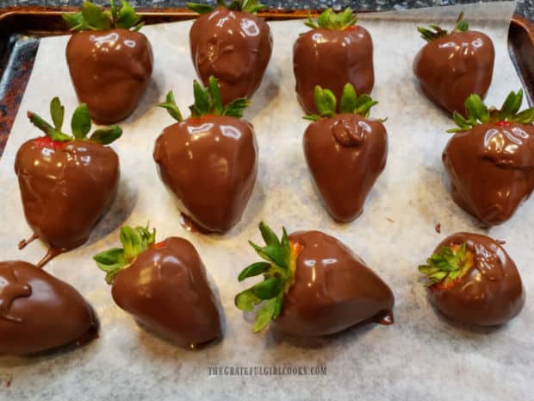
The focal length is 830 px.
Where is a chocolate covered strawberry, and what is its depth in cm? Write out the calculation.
Location: (66, 177)
Edges: (58, 249), (78, 106)
Apparent size = √((78 - 58)² + (249 - 106)²) = 144 px
Real size ≈ 5.5 cm
Distance from the camera = focal length · real size / apparent size = 830 · 5.5 / 144 = 31.7 cm
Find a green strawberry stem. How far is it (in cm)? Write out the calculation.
Location: (271, 277)
Edges: (254, 332), (282, 228)
Apparent size = √((282 - 254)² + (332 - 228)²) = 108 px
Real size ≈ 3.7 cm
Distance from the camera = focal length · real size / apparent size = 830 · 3.7 / 108 = 28.4 cm
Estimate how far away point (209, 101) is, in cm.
32.1
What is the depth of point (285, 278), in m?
0.280
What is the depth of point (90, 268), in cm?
31.8
